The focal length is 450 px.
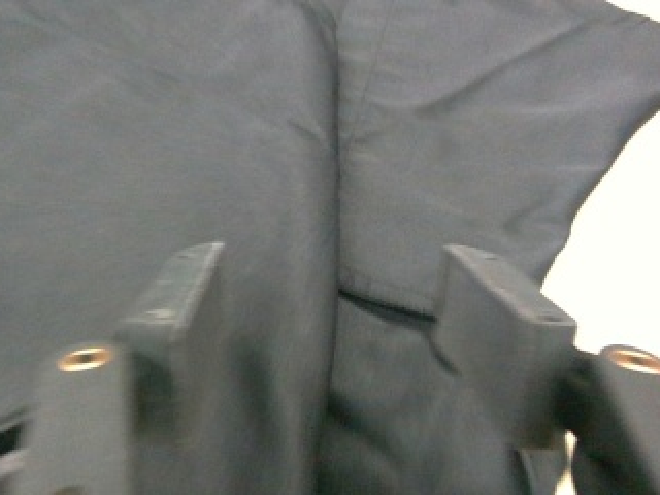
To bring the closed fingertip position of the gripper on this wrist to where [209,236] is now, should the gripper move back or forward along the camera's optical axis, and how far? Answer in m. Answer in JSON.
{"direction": "forward", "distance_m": 0.058}

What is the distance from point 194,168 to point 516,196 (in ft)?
0.446

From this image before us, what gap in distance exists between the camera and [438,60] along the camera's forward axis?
232mm

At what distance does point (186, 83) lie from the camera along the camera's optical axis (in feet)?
0.703

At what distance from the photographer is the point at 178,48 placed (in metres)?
0.227

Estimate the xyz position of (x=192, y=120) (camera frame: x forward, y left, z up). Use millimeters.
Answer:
(202, 63, 59)

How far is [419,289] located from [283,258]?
5.1cm

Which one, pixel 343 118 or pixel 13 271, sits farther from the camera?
pixel 343 118

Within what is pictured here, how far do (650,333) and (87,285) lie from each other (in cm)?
20.4

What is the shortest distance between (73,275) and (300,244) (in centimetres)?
8.5

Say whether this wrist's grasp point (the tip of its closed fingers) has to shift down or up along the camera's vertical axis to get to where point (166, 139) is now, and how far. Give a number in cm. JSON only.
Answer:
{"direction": "up", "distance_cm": 5.5}

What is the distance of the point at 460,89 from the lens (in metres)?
0.223

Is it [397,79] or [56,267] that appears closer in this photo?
[56,267]

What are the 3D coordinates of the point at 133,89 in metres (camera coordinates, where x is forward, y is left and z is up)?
(0.210, 0.096, 0.077)

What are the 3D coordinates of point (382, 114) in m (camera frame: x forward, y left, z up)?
(0.211, -0.024, 0.062)

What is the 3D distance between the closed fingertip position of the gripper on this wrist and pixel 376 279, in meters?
0.060

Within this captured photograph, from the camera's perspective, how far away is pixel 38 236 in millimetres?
165

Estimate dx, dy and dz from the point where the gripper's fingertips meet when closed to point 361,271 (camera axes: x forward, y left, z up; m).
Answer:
(0.059, -0.012, -0.003)

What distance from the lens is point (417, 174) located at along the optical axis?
0.642ft

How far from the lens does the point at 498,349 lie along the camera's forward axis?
0.264 feet

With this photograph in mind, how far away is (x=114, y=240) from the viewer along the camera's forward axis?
0.549ft

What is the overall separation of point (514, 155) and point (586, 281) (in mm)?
62

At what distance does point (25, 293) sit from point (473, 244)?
0.169m

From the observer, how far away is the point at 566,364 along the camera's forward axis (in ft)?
0.242
